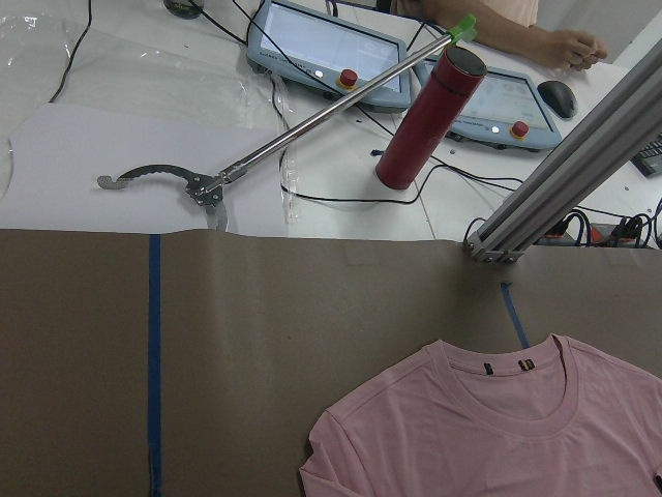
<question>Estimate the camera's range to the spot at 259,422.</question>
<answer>0.41 metres</answer>
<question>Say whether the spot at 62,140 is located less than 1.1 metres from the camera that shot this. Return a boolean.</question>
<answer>true</answer>
